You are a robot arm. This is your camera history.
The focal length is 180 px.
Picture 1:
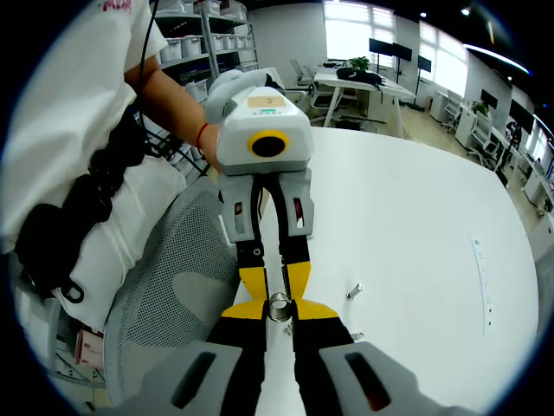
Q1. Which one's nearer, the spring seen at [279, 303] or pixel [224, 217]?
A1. The spring seen at [279, 303], by the look of it.

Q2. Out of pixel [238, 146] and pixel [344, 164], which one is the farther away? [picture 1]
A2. That would be pixel [344, 164].

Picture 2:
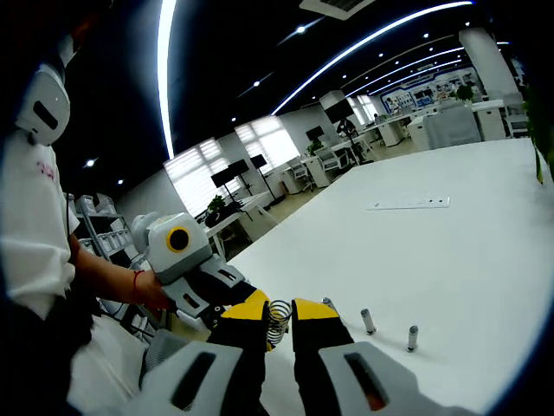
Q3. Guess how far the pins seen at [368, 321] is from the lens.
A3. That's 8.0 inches.

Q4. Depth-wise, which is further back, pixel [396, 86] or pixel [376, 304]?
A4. Pixel [396, 86] is more distant.

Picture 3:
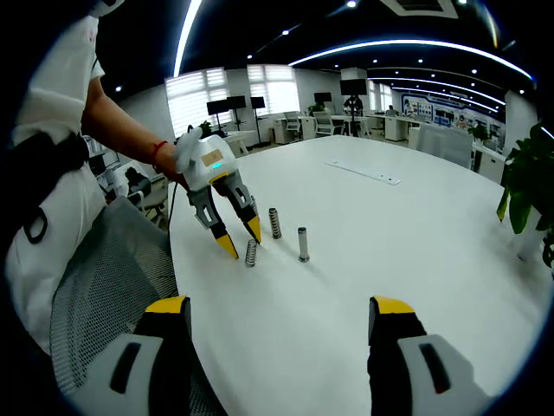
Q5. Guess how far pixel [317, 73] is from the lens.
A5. I'd say 191.0 inches.

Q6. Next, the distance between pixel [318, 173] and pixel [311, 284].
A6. Just about 16.9 inches.

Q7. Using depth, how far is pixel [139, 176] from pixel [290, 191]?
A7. 85.4 inches

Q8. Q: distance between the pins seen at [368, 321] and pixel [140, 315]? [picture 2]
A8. 91.6 inches or so.

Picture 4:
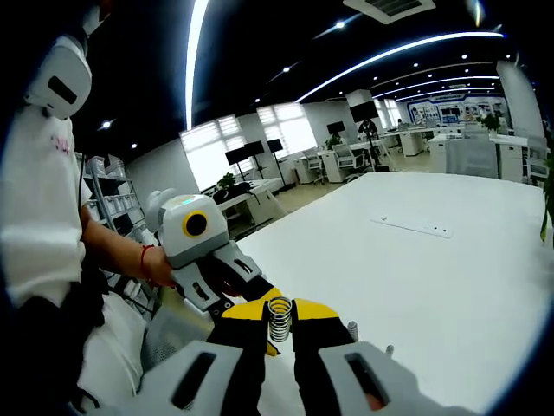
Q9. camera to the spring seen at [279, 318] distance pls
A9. Roughly 4.0 inches.

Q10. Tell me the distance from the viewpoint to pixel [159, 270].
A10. Around 7.7 inches.

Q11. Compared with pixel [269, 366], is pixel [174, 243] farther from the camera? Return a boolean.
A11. false

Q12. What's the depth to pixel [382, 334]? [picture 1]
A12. Looks like 8.8 inches.

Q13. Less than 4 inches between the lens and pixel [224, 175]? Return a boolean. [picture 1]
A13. false

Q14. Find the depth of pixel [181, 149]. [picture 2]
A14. I'd say 164.9 inches.

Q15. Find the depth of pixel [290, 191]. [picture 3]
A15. Looks like 19.8 inches.

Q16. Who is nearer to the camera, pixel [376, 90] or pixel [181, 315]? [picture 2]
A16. The closer one is pixel [181, 315].

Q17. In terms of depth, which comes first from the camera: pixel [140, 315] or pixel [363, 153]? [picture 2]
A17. Pixel [140, 315], it seems.

